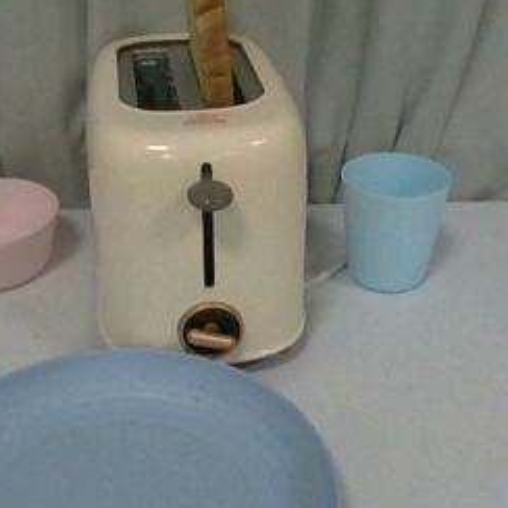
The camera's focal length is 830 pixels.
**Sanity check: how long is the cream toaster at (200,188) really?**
About 7.0 inches, I think.

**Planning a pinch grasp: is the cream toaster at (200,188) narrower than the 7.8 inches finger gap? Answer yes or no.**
yes

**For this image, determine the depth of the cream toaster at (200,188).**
I'd say 17.5 inches.

